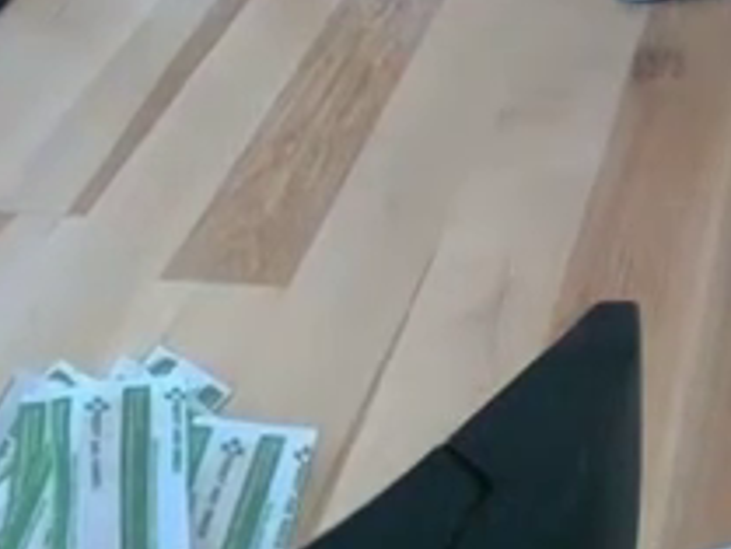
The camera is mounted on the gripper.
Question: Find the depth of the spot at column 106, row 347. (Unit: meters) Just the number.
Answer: 0.375

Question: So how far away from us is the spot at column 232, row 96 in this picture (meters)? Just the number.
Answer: 0.454

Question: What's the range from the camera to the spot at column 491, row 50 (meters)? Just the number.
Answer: 0.427

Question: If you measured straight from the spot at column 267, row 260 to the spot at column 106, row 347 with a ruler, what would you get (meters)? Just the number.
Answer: 0.053

